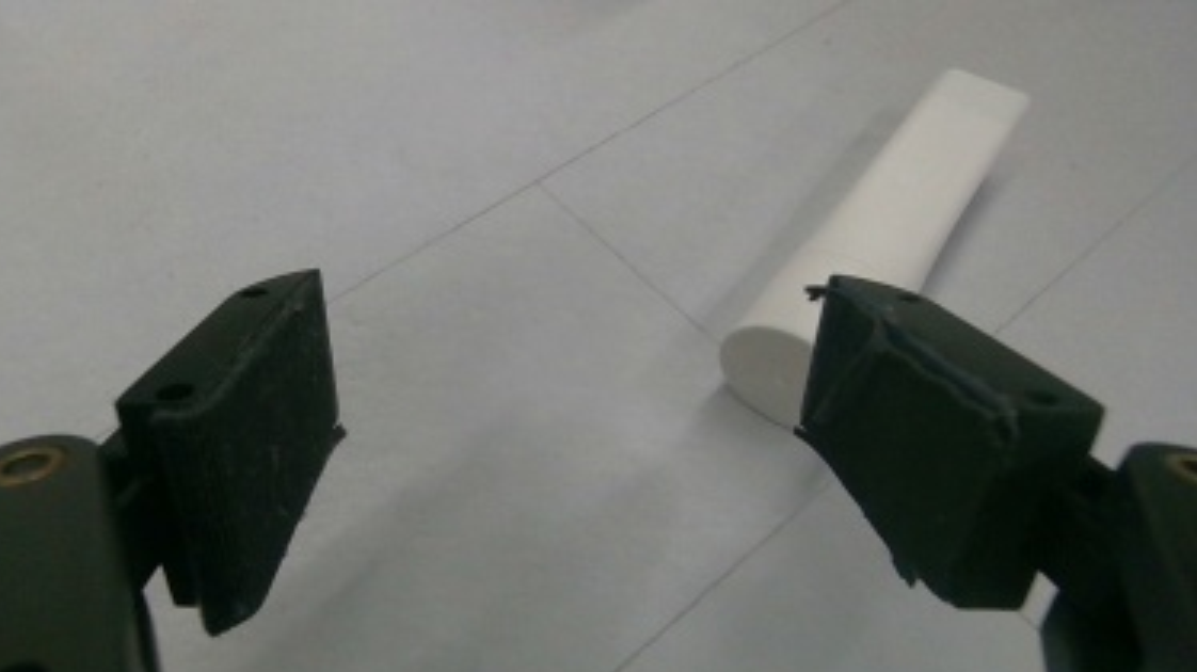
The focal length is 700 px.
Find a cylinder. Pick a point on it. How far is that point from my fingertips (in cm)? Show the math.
Where the fingertips would meet: pixel (555, 354), depth ≈ 10.8 cm
Cylinder: pixel (884, 209), depth ≈ 13.0 cm
Ahead = object depth − fingertip depth = 13.0 − 10.8 = 2.2 cm
Right of the fingertips ≈ 6.3 cm
Down from the fingertips ≈ -2.8 cm
Straight-line distance = √(ahead² + right² + down²) = √(2.2² + 6.3² + (-2.8)²) = 7.2 cm
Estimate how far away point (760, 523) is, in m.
0.122
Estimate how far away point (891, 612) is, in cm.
11.3
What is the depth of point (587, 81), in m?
0.183
